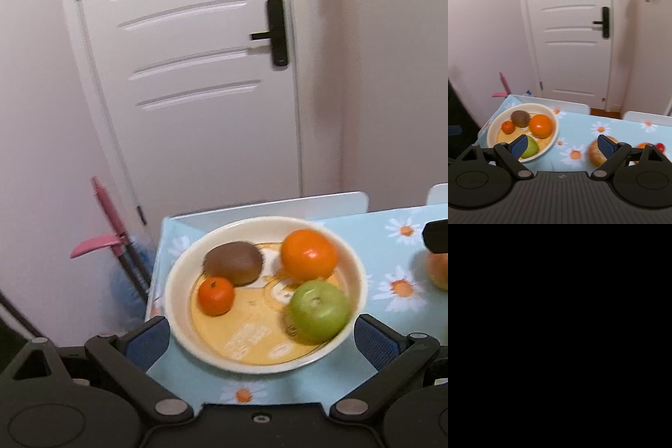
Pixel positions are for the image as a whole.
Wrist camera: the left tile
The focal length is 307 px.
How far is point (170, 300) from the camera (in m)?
0.290
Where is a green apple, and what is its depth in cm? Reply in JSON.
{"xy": [320, 312], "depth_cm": 24.6}
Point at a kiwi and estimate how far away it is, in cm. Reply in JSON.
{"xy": [233, 262], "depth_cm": 31.8}
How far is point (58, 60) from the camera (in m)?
0.721
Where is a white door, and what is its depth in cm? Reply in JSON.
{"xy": [192, 88], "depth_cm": 102.4}
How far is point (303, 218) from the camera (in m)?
0.404
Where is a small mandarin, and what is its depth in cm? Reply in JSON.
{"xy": [216, 295], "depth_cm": 29.3}
